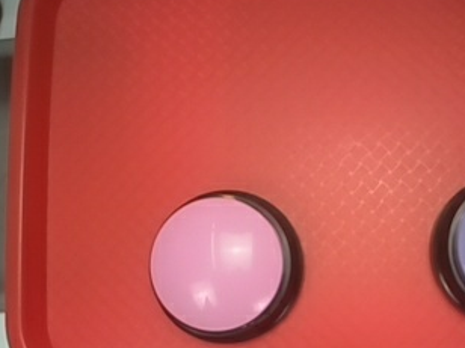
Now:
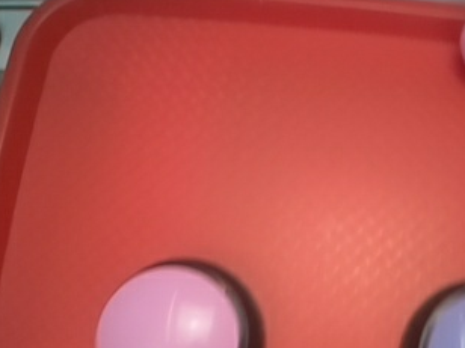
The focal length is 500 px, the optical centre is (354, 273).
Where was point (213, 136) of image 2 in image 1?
[226, 72]
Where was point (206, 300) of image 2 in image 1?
[244, 227]
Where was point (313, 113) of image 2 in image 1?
[318, 37]
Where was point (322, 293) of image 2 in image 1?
[350, 207]
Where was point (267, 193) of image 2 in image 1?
[286, 120]
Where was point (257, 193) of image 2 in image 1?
[276, 122]
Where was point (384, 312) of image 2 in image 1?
[410, 218]
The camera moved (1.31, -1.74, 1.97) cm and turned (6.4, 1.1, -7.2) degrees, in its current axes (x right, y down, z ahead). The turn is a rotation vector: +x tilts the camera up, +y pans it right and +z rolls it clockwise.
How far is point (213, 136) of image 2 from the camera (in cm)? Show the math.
Match in image 1: (226, 72)
Lens distortion: small
Corrected for the turn = (226, 72) rotated by (-6.4, -1.1, 7.2) degrees = (243, 119)
Parallax in x = 243 - 213 = 30 px
Pixels from centre = 243 - 354 = -111 px
Depth = (focal length × move right - pixels from centre × move ahead) / parallax = (500 × 1.31 - (-111) × 1.97) / 30 = (655 - (-218.67)) / 30 = 873.67 / 30 = 29.1 cm
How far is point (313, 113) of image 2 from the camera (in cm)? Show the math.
Match in image 1: (318, 37)
Lens distortion: too large to triangulate
Estimated depth ≈ 30.2 cm
